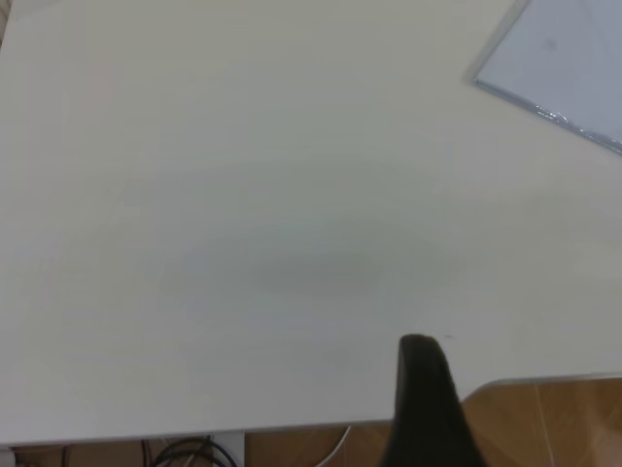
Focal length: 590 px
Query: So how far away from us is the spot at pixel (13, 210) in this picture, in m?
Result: Roughly 0.528 m from the viewpoint.
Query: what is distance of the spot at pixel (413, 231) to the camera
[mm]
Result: 513 mm from the camera.
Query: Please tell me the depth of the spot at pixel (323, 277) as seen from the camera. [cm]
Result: Somewhere near 49.7 cm.
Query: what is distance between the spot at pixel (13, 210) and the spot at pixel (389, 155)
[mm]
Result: They're about 337 mm apart.
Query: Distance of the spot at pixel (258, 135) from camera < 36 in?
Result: yes
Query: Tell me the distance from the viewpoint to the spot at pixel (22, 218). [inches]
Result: 20.6 in, roughly.
